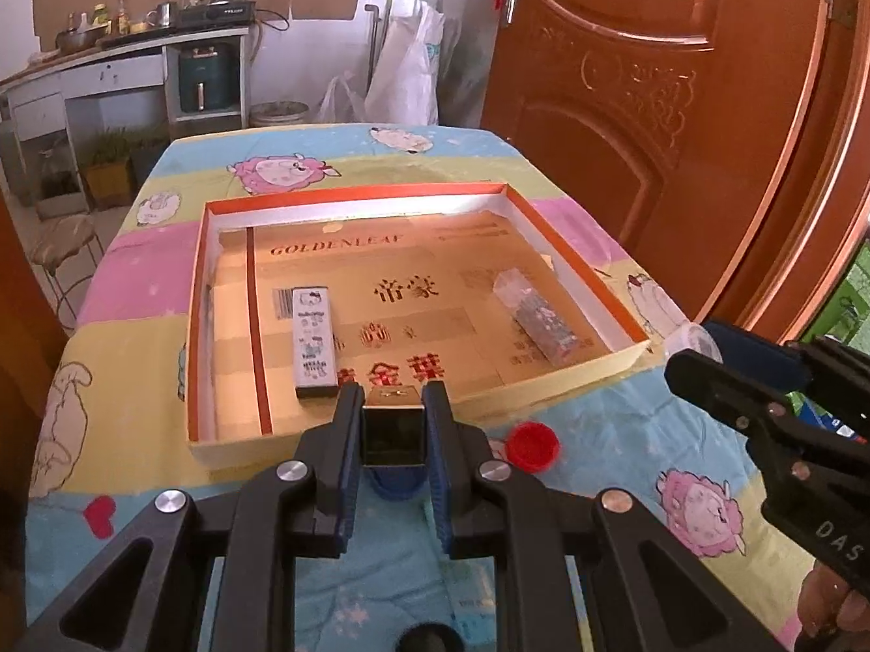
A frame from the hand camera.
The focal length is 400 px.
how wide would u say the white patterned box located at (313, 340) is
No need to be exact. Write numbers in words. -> Twenty-six millimetres
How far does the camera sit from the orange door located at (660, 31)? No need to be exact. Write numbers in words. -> Four hundred sixty-eight millimetres
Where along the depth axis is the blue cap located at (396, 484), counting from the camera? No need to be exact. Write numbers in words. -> One hundred eighty-four millimetres
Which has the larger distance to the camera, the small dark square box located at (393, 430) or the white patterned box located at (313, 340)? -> The white patterned box
